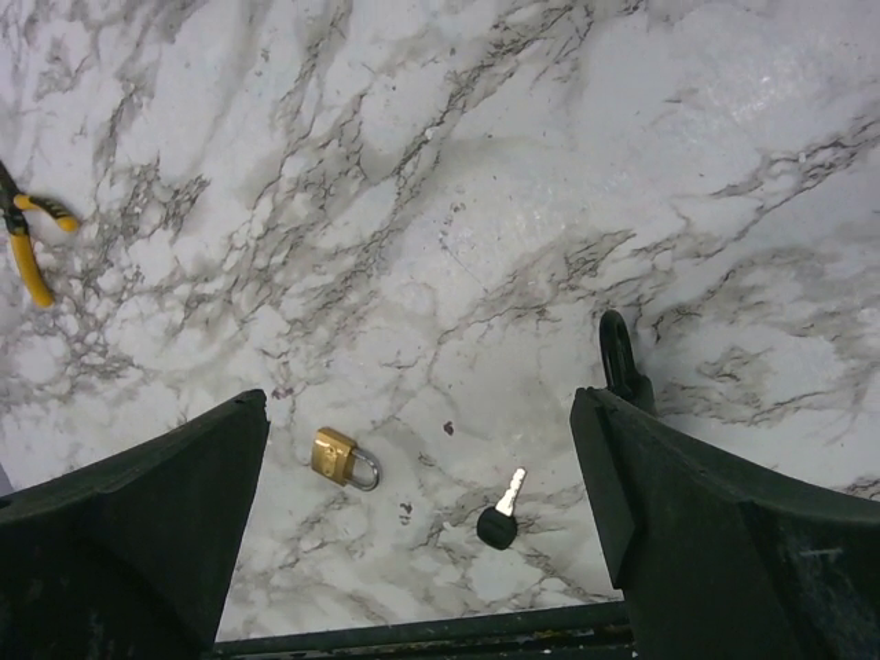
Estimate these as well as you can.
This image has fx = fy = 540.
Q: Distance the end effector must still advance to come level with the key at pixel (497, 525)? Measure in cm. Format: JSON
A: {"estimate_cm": 5.3}
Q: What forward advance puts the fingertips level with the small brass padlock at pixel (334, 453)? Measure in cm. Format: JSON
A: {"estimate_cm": 10.9}
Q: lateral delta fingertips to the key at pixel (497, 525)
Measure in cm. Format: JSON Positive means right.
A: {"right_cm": 4.1}
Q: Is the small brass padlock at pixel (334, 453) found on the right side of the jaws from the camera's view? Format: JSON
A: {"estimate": false}
